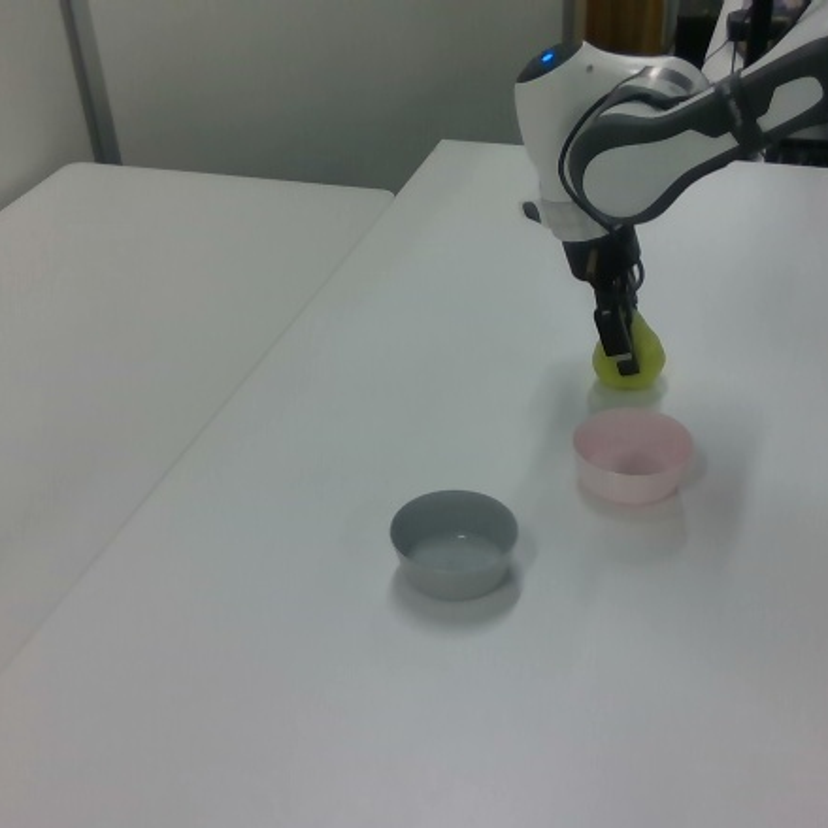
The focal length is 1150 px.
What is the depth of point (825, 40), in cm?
89.0
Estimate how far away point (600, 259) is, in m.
1.172
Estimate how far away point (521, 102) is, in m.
1.090
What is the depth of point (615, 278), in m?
1.184
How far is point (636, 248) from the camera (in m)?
1.184
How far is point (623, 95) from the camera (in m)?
1.030
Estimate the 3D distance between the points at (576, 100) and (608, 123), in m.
0.085
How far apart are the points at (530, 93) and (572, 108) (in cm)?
4.1
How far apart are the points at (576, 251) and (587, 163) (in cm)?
18.2
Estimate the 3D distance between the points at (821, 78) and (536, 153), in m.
0.289
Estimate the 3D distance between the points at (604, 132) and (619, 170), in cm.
3.5
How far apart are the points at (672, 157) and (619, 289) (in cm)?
24.3
